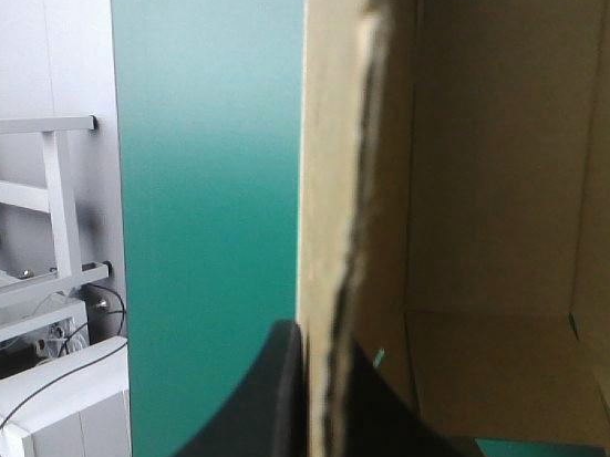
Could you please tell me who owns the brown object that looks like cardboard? I'm sorry, but the photo can't show who owns it.
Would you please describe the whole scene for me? A brown, cardboard-like object with a blurry near edge fills the middle and right of the view, with a dark blurry shape at the bottom centre. Behind it is a smooth green surface, and on the left are white rails or shelves with some dark cables against a pale background.
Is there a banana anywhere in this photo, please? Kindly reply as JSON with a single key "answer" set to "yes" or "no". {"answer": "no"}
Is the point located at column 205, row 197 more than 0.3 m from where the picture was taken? yes
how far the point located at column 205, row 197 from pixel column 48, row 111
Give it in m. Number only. 2.16
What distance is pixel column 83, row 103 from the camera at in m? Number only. 2.20
